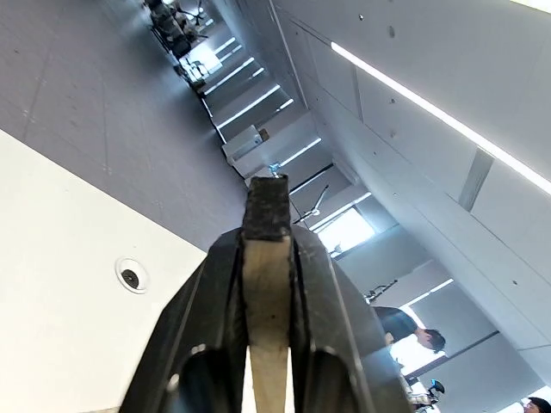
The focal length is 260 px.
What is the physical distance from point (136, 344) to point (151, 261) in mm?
142

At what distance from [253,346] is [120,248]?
36.6 centimetres

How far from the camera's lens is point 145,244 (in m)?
0.428

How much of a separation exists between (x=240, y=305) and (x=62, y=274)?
0.302 metres

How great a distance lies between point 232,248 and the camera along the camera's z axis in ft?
0.241

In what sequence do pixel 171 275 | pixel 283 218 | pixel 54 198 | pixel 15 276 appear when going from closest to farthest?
1. pixel 283 218
2. pixel 15 276
3. pixel 54 198
4. pixel 171 275

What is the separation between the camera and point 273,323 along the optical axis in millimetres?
75

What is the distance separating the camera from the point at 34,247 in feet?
0.865

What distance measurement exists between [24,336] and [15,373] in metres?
0.030

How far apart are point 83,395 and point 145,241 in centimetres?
24.3

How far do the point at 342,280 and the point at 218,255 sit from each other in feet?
0.110

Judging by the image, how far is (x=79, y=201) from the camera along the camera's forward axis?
0.355m

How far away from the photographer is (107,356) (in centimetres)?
26.8

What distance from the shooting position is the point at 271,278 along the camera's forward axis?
0.226ft

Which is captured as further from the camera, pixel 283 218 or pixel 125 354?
pixel 125 354

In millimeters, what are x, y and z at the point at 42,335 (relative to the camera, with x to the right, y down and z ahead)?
(-203, 102, 226)

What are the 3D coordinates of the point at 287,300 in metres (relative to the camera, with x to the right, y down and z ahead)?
(0.004, 0.022, 0.071)

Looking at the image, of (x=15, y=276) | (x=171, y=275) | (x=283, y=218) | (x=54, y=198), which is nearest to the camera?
(x=283, y=218)

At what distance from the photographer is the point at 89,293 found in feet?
0.956

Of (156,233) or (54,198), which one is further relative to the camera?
(156,233)

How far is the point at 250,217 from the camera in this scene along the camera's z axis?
0.237 ft

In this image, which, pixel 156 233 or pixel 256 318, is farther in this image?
pixel 156 233

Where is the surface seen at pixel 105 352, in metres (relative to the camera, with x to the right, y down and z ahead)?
(-0.175, 0.137, 0.269)
